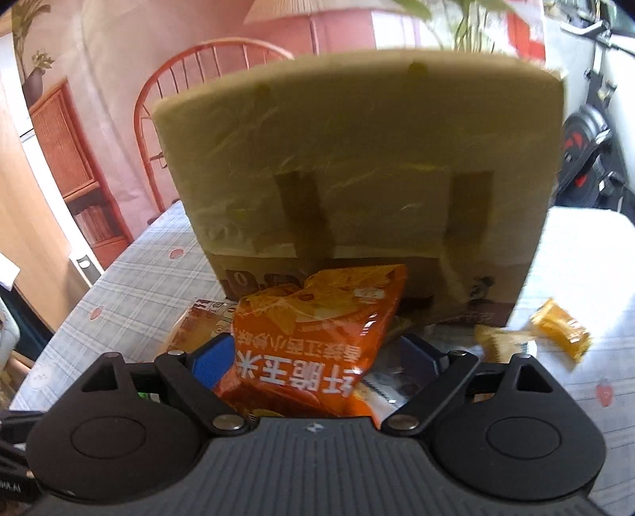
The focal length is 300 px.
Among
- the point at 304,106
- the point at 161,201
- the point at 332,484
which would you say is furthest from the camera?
the point at 161,201

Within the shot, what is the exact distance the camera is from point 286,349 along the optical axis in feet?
0.558

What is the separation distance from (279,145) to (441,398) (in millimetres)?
168

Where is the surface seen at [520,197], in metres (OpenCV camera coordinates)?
(0.130, -0.043, 0.152)

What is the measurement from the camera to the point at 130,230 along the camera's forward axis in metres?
0.677

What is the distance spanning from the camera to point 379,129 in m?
0.154

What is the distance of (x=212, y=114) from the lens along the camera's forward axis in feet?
0.575

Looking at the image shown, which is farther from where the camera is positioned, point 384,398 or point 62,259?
point 62,259

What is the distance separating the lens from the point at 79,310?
0.387 metres

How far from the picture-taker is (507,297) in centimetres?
20.8

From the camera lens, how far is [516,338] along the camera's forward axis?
0.197 meters

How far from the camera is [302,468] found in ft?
0.143

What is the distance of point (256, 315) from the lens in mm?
190

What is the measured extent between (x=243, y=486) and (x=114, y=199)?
792 mm

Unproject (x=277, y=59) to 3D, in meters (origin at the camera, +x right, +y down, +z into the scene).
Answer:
(-0.070, -0.375, 0.444)

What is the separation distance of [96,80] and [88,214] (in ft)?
1.219

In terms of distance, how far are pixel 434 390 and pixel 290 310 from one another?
0.129 m

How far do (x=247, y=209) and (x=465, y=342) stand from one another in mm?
218

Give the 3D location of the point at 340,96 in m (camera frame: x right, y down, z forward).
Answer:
(0.014, -0.094, 0.146)

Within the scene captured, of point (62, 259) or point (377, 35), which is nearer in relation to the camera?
point (377, 35)

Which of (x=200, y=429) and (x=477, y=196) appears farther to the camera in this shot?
(x=477, y=196)

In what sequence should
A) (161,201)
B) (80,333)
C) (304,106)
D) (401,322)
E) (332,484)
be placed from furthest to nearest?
1. (161,201)
2. (80,333)
3. (401,322)
4. (304,106)
5. (332,484)

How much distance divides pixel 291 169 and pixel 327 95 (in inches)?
2.21
